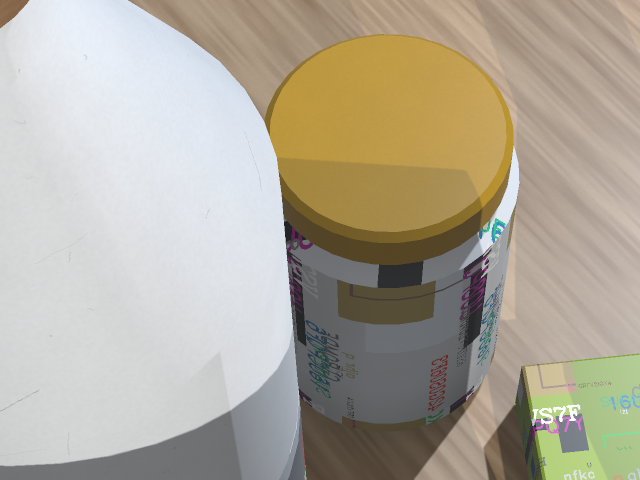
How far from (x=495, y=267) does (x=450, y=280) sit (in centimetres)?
2.2

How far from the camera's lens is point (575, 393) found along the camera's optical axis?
1.590 ft

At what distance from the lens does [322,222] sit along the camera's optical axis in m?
0.414

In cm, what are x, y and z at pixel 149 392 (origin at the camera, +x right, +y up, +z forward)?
(-2.6, -2.4, 25.8)

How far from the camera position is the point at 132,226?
246 millimetres

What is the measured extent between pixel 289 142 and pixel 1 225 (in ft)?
0.636

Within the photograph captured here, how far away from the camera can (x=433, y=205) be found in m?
0.414

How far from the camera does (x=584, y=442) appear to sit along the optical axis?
477 mm

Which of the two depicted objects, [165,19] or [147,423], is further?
[165,19]

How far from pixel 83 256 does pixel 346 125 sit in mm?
191

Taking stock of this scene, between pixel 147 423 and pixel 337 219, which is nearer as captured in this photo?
pixel 147 423

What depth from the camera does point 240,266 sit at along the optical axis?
265 mm

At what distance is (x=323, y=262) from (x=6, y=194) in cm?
19.9

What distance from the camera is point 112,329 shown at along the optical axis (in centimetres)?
25.0

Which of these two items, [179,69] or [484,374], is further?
[484,374]

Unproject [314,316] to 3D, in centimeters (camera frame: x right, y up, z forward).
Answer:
(-0.1, -2.1, 45.2)

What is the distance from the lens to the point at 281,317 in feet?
0.965

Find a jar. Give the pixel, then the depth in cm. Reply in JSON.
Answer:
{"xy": [393, 226], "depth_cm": 41.1}
